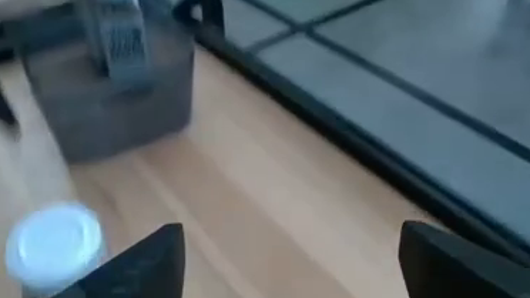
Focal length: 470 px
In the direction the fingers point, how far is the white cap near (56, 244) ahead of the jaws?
Approximately 0.093 m.
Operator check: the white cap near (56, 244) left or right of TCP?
I'd say left.
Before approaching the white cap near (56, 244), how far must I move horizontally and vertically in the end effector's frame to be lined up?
Go 0.098 m left and 0.052 m down.
